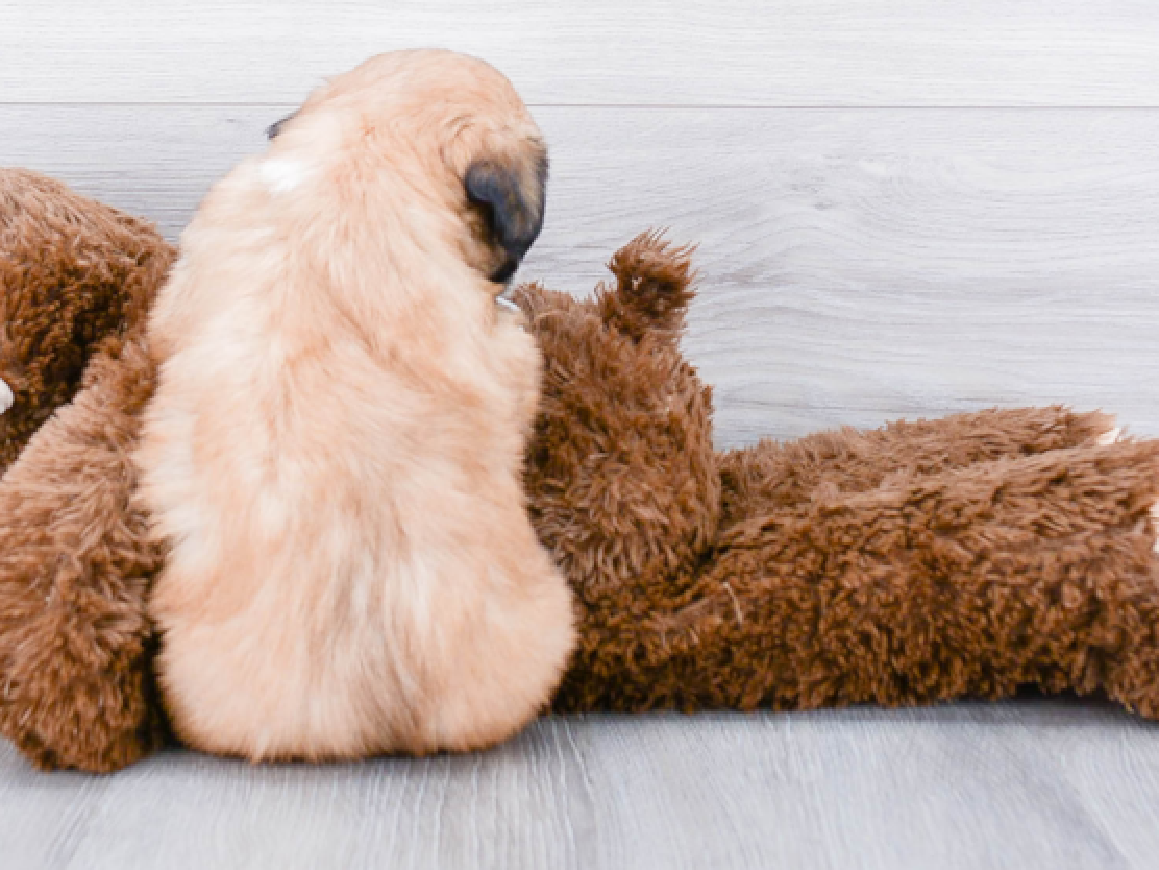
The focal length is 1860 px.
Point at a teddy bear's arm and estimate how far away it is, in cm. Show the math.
Pixel: (67, 585)
Edges: (51, 764), (101, 355)
Size in pixels = sqrt((101 - 51)^2 + (764 - 355)^2) = 412 px
Actual size ≈ 12.1 cm
Distance = focal length * actual size / size in pixels = 1860 * 12.1 / 412 = 54.6 cm
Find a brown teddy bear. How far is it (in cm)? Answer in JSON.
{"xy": [607, 487], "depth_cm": 59.3}
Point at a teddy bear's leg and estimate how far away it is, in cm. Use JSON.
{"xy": [966, 597], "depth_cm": 57.9}
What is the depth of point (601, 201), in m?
0.70
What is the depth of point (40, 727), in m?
0.55
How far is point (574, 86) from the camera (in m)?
0.70
